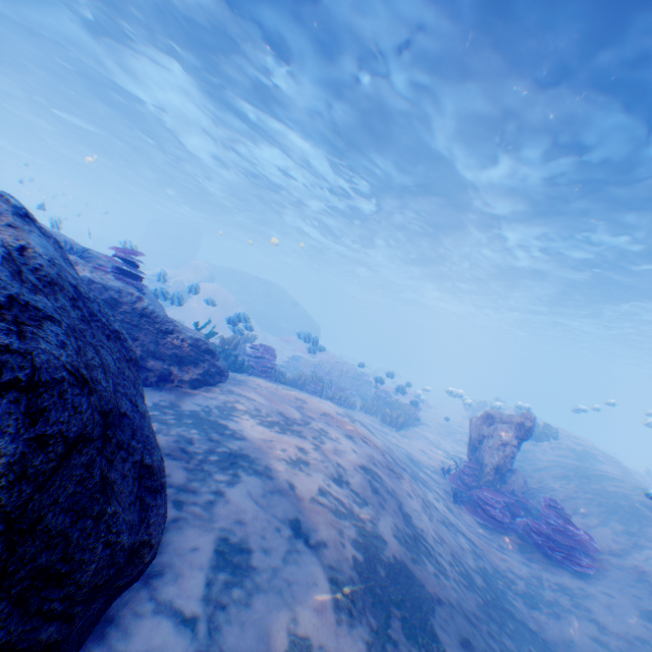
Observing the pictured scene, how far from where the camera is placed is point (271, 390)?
792 cm

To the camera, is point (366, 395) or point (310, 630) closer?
point (310, 630)

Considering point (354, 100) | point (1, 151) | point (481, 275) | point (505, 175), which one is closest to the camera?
point (354, 100)

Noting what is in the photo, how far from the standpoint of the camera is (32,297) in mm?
1593

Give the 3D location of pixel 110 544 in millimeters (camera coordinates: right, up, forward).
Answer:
(-1082, -1097, 1637)

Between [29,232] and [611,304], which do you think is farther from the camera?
[611,304]

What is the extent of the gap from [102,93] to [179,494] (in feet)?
84.4

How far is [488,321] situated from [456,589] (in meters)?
54.2

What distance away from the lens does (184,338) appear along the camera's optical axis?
6258 mm

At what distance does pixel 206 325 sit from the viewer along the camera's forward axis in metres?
23.3

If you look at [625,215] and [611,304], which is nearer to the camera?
[625,215]

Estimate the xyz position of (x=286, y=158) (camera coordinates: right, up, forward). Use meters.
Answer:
(-2.43, 10.39, 20.22)

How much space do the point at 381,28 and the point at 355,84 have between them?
2.61 m

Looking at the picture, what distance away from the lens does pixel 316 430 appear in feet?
20.0

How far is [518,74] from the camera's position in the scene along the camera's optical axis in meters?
10.0

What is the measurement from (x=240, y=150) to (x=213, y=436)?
2146 cm

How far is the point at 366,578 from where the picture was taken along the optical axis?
3314mm

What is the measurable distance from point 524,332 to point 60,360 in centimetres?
6031

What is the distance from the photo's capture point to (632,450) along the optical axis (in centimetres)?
5525

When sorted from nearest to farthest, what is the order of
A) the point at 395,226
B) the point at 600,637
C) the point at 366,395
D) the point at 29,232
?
the point at 29,232 < the point at 600,637 < the point at 366,395 < the point at 395,226

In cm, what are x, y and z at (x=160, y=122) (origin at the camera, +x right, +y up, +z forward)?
(-1067, 1310, 2102)

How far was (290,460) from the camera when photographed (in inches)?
180

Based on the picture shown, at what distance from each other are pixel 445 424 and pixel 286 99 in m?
20.1
